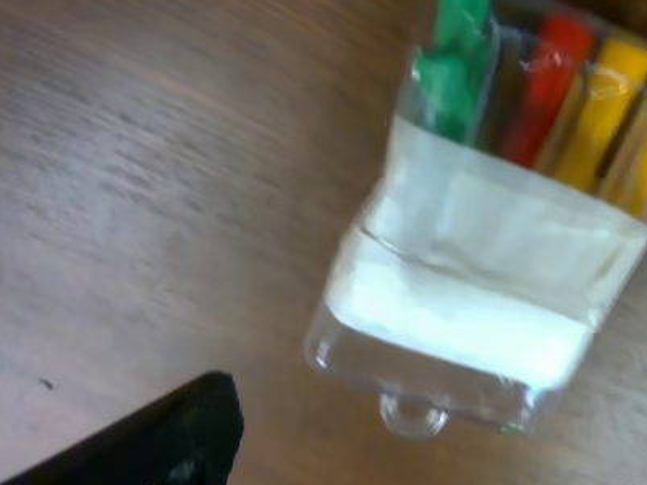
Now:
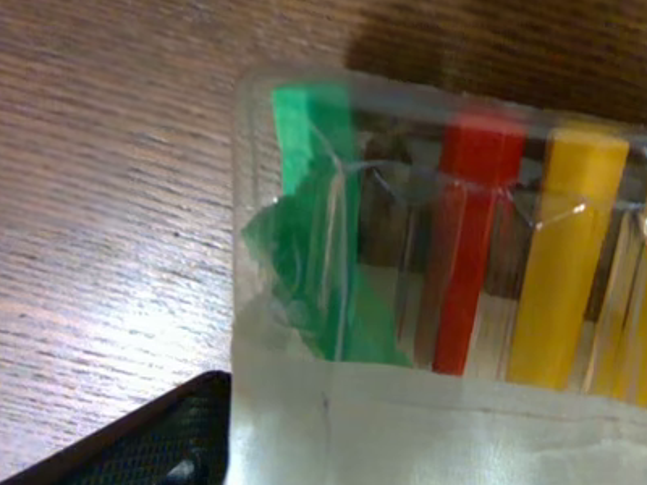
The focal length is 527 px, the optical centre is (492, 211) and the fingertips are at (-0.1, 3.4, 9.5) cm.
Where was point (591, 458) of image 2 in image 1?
[591, 238]
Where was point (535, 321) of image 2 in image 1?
[577, 148]
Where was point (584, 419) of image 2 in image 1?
[594, 214]
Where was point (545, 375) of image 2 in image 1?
[577, 182]
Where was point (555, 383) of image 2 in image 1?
[582, 189]
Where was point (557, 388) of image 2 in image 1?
[582, 192]
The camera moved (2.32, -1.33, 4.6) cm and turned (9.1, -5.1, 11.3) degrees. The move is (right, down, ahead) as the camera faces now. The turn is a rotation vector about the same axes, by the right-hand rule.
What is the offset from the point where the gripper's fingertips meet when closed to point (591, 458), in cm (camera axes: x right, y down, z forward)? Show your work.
Match in image 1: (591, 238)
Lens distortion: small
Without the rotation = (591, 238) rotated by (-9.1, 5.1, -11.3) degrees = (655, 299)
Shift in y = 299 - 458 = -159 px
Pixels from centre = 299 - 211 = 88 px
Depth = (focal length * move down - pixels from centre * move ahead) / shift = (527 * (-1.33) - 88 * 4.6) / (-159) = (-700.91 - 404.8) / (-159) = -1105.71 / (-159) = 7.0 cm
Right of the camera = (x - centre x) * depth / focal length = (591 - 492) * 7.0 / 527 = 1.3 cm
Down from the camera = (y - centre y) * depth / focal length = (458 - 211) * 7.0 / 527 = 3.3 cm
Offset = (right, down, depth) - fingertips = (1.3, 3.3, 7.0) - (-0.1, 3.4, 9.5) = (1.4, -0.1, -2.5) cm
Would closing now pinch that exact spot? maybe
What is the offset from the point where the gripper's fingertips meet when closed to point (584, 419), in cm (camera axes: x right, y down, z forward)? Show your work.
Match in image 1: (594, 214)
Lens distortion: small
Without the rotation = (594, 214) rotated by (-9.1, 5.1, -11.3) degrees = (652, 273)
Shift in y = 273 - 419 = -146 px
Pixels from centre = 273 - 211 = 62 px
Depth = (focal length * move down - pixels from centre * move ahead) / shift = (527 * (-1.33) - 62 * 4.6) / (-146) = (-700.91 - 285.2) / (-146) = -986.11 / (-146) = 6.8 cm
Right of the camera = (x - centre x) * depth / focal length = (584 - 492) * 6.8 / 527 = 1.2 cm
Down from the camera = (y - centre y) * depth / focal length = (419 - 211) * 6.8 / 527 = 2.7 cm
Offset = (right, down, depth) - fingertips = (1.2, 2.7, 6.8) - (-0.1, 3.4, 9.5) = (1.3, -0.7, -2.7) cm
Would closing now pinch that exact spot? no
